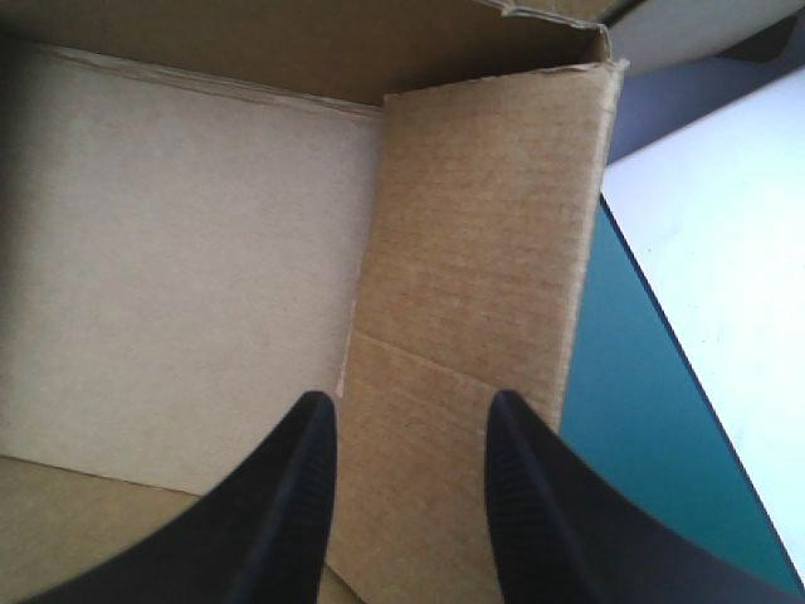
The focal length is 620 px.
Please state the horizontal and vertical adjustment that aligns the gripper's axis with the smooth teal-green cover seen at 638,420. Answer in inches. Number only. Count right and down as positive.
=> +4.0, +3.2
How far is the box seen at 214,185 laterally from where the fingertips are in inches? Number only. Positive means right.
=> -3.2
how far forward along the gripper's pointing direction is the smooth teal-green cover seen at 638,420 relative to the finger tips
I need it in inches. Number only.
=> 5.0
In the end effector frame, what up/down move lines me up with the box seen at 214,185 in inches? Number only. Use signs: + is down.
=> -0.6
